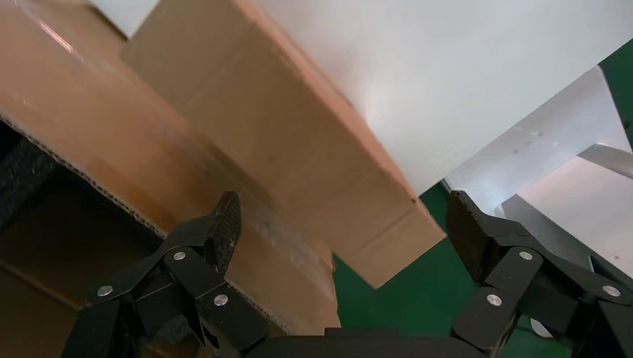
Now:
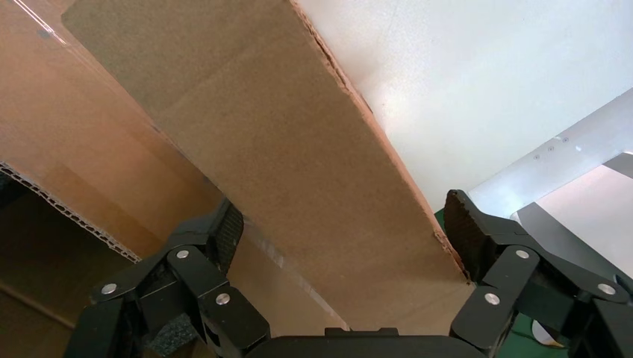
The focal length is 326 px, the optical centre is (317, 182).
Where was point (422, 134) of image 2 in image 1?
[400, 125]
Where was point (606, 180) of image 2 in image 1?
[581, 171]
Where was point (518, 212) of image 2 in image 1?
[502, 204]
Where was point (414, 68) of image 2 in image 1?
[389, 66]
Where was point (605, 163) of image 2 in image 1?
[579, 154]
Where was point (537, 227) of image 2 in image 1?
[520, 217]
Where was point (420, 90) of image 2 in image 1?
[395, 86]
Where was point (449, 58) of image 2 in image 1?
[419, 57]
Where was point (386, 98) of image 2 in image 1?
[366, 94]
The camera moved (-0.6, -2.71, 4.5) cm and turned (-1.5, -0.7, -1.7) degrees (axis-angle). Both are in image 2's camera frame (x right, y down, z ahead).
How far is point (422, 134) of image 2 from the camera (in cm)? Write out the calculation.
In image 1: (400, 125)
Lens distortion: small
Corrected for the turn = (400, 125) rotated by (1.5, 0.7, 1.7) degrees = (406, 119)
Disparity in x = 406 - 422 = -16 px
Pixels from centre = 406 - 317 = 89 px
Depth = (focal length * move right - pixels from centre * move ahead) / disparity = (326 * (-0.6) - 89 * 4.5) / (-16) = (-195.6 - 400.5) / (-16) = -596.1 / (-16) = 37.3 cm
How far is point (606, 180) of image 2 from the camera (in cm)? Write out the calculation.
In image 1: (581, 171)
Lens distortion: small
Corrected for the turn = (581, 171) rotated by (1.5, 0.7, 1.7) degrees = (588, 170)
Disparity in x = 588 - 606 = -18 px
Pixels from centre = 588 - 317 = 271 px
Depth = (focal length * move right - pixels from centre * move ahead) / disparity = (326 * (-0.6) - 271 * 4.5) / (-18) = (-195.6 - 1219.5) / (-18) = -1415.1 / (-18) = 78.6 cm
